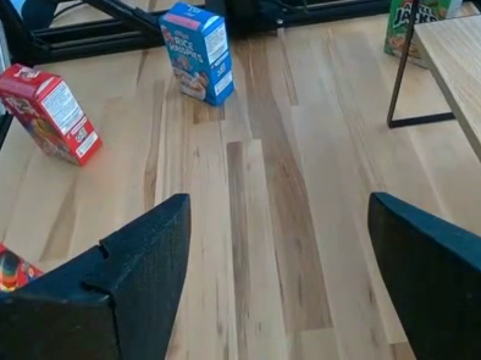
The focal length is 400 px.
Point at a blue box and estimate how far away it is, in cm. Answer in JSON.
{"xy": [192, 26], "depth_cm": 46.2}
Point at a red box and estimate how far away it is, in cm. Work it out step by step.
Location: (37, 98)
Edges: (11, 67), (88, 157)
Size in the image = √((88 − 11)² + (157 − 67)²) = 118 px
Physical size ≈ 13.6 cm
Depth = focal length × physical size ÷ size in the image = 400 × 13.6 ÷ 118 = 46.1 cm
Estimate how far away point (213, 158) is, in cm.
49.3
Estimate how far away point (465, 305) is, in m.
0.065
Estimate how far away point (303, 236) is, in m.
0.415
